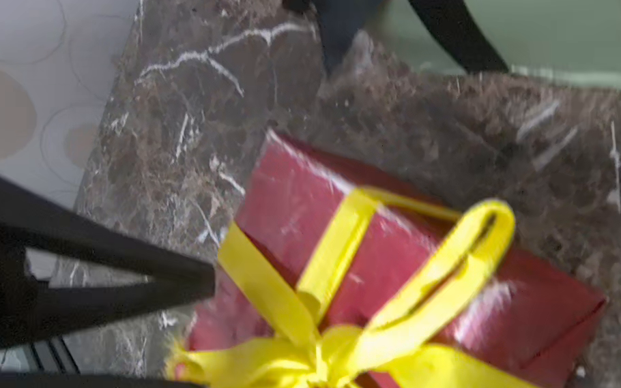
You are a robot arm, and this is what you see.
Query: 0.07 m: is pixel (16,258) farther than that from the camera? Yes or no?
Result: Yes.
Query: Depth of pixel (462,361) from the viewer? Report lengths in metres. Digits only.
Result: 0.105
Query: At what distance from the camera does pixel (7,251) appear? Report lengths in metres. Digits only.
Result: 0.172
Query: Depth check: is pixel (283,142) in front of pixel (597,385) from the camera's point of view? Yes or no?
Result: No.
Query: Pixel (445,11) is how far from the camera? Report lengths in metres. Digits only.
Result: 0.168
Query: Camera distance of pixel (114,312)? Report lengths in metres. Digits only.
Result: 0.190
